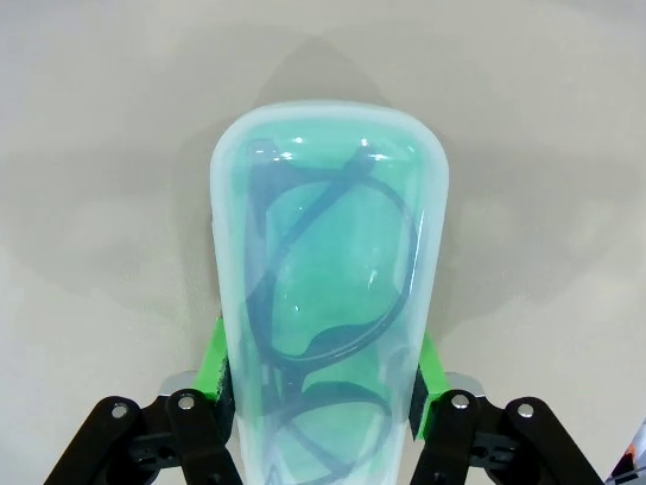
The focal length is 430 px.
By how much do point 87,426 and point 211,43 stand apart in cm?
10.8

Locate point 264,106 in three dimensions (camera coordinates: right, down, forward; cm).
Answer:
(-1.7, -3.9, 12.0)

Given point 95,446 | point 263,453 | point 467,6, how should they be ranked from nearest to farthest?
point 95,446
point 467,6
point 263,453

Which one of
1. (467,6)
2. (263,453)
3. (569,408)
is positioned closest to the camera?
(467,6)

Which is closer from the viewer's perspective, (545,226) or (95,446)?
(95,446)

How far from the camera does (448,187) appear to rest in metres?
0.131

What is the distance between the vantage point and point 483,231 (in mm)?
137

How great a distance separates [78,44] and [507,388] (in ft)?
0.686

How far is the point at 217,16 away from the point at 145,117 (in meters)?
0.038

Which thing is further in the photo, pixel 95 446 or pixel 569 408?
pixel 569 408

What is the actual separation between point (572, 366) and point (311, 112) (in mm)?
156

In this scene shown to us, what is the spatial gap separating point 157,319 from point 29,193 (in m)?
0.068

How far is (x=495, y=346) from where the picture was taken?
15.8cm

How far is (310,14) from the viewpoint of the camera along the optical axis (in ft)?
0.360

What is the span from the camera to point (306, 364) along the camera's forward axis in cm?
12.1

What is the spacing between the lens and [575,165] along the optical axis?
12.7 centimetres

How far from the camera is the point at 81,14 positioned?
10.6 cm

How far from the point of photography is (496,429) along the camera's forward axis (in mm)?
94

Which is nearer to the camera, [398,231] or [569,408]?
[398,231]

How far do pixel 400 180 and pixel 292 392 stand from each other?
69 mm

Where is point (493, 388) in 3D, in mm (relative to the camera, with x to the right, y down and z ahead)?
(73, 63, 167)

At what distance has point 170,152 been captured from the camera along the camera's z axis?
126 mm

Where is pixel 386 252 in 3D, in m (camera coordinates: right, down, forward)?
(0.017, 0.003, 0.115)
